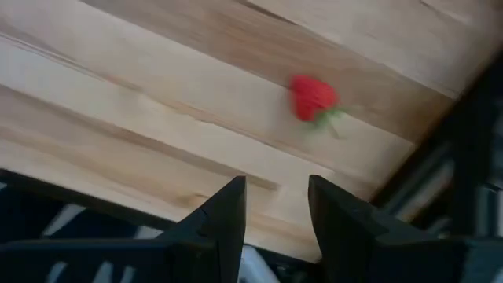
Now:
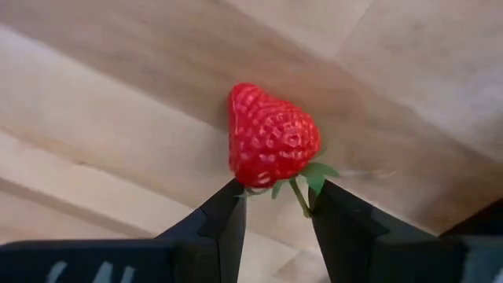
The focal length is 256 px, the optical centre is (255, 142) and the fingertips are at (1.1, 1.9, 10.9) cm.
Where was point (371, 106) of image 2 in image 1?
[362, 65]
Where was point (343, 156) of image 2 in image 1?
[352, 97]
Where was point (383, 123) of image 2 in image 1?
[371, 74]
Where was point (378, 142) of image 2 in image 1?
[370, 87]
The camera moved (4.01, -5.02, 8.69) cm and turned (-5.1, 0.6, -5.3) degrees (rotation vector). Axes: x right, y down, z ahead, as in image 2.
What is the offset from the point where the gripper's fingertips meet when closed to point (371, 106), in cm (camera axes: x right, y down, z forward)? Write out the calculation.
Same point in image 1: (362, 65)
Lens distortion: small
With the camera's turn undone = (362, 65) rotated by (5.1, -0.6, 5.3) degrees = (370, 50)
Parallax in y = 50 − 106 = -56 px
Pixels from centre = 50 − 142 = -92 px
Depth = (focal length × move down − pixels from centre × move ahead) ÷ parallax = (256 × (-5.02) − (-92) × 8.69) ÷ (-56) = (-1285.12 − (-799.48)) ÷ (-56) = -485.64 ÷ (-56) = 8.7 cm
Right of the camera = (x − centre x) × depth ÷ focal length = (371 − 255) × 8.7 ÷ 256 = 3.9 cm
Down from the camera = (y − centre y) × depth ÷ focal length = (106 − 142) × 8.7 ÷ 256 = -1.2 cm
From the fingertips = (right, down, depth) − fingertips = (3.9, -1.2, 8.7) − (1.1, 1.9, 10.9) = (2.8, -3.1, -2.2) cm
Between the fingers? no
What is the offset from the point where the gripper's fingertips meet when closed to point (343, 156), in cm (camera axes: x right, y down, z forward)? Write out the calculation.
Same point in image 1: (352, 97)
Lens distortion: small
With the camera's turn undone = (352, 97) rotated by (5.1, -0.6, 5.3) degrees = (356, 83)
Parallax in y = 83 − 156 = -73 px
Pixels from centre = 83 − 142 = -59 px
Depth = (focal length × move down − pixels from centre × move ahead) ÷ parallax = (256 × (-5.02) − (-59) × 8.69) ÷ (-73) = (-1285.12 − (-512.71)) ÷ (-73) = -772.41 ÷ (-73) = 10.6 cm
Right of the camera = (x − centre x) × depth ÷ focal length = (343 − 255) × 10.6 ÷ 256 = 3.6 cm
Down from the camera = (y − centre y) × depth ÷ focal length = (156 − 142) × 10.6 ÷ 256 = 0.6 cm
From the fingertips = (right, down, depth) − fingertips = (3.6, 0.6, 10.6) − (1.1, 1.9, 10.9) = (2.5, -1.3, -0.3) cm
Between the fingers? maybe
